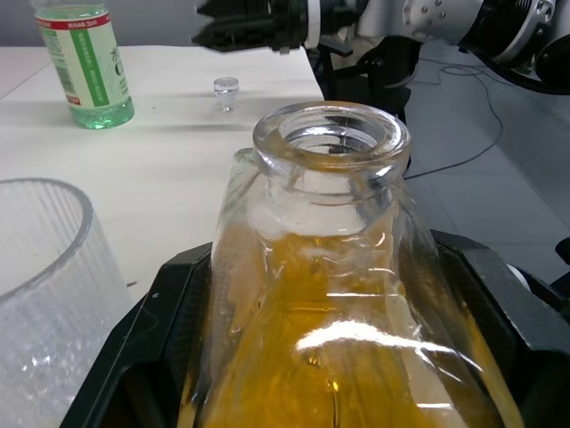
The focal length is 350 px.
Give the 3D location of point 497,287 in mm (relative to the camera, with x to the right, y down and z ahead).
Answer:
(39, 13, 65)

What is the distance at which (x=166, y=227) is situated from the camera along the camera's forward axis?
244 millimetres

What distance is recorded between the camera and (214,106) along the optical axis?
407 mm

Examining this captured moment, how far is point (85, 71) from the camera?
0.331 m

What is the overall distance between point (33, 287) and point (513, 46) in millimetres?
364

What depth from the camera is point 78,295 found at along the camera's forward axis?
11.2cm

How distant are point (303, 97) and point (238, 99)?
7.9 centimetres

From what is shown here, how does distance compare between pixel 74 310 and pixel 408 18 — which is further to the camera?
pixel 408 18

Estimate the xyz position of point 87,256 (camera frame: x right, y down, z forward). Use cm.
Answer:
(-6.2, 1.3, 11.1)

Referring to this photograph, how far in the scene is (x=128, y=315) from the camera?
71mm

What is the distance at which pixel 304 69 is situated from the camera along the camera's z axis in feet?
1.661

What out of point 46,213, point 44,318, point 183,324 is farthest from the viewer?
point 46,213

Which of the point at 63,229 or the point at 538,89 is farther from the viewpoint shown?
the point at 538,89

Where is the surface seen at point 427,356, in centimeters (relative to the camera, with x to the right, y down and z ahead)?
(2.5, 2.5, 6.2)

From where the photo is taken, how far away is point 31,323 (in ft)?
0.337

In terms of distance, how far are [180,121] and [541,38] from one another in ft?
1.105

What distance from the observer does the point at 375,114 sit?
0.089 metres

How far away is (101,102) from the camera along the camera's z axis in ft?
1.154

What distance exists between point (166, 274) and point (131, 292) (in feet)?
0.457

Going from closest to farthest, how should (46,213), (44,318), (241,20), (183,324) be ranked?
(183,324) < (44,318) < (46,213) < (241,20)

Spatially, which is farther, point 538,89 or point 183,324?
point 538,89

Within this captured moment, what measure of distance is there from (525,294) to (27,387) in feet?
0.478

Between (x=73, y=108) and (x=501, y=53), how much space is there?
1.331 ft
